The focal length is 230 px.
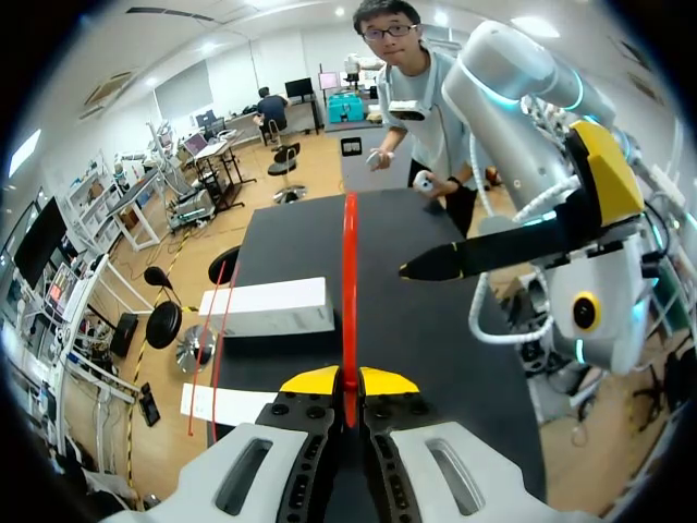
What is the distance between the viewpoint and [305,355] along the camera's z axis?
0.447 metres

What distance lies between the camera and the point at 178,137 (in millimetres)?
1952

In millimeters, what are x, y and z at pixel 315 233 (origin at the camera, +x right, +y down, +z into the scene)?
(-118, -110, 694)

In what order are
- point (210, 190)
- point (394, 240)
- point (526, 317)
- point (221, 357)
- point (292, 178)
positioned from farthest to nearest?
point (292, 178) → point (210, 190) → point (526, 317) → point (394, 240) → point (221, 357)

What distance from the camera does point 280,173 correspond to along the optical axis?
6.596ft

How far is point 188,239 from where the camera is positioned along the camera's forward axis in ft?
6.900

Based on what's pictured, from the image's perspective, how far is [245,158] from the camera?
3.493 m

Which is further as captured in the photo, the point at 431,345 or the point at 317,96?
the point at 317,96

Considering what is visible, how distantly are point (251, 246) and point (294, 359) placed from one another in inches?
16.11

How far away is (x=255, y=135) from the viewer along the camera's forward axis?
155.14 inches

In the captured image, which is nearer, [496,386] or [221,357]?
[496,386]

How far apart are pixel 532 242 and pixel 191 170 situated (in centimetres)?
544.8

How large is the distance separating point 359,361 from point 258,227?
570 millimetres

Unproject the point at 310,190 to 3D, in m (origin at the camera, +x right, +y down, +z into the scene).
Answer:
(-0.471, -0.873, 2.397)

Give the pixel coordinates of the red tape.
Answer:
(350, 262)

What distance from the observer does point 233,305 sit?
1.341 feet

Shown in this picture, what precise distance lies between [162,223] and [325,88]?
11.470 ft

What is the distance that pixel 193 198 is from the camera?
204.2 centimetres

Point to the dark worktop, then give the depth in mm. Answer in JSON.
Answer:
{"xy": [436, 326], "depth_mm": 465}
